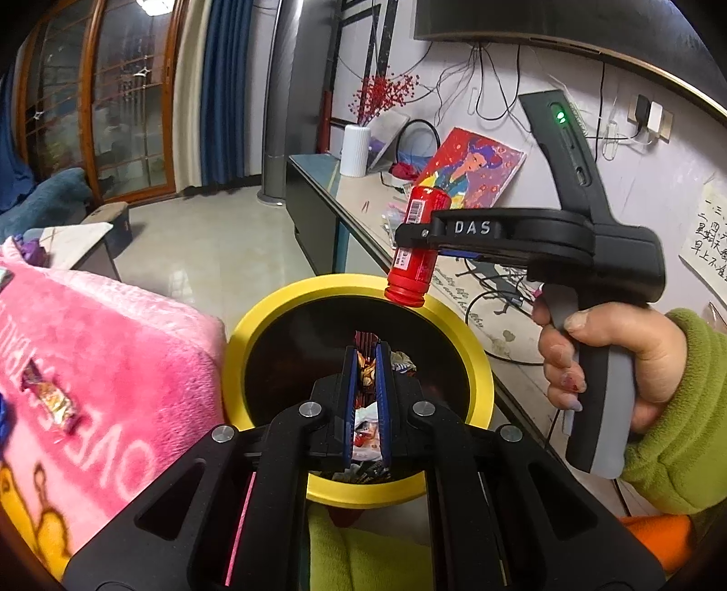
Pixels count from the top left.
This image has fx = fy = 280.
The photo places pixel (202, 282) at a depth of 106.6cm.
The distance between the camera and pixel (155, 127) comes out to 144.9cm.
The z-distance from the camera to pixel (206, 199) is 171.9cm.
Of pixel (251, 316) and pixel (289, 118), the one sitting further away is pixel (289, 118).
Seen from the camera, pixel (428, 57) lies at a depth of 77.6cm.
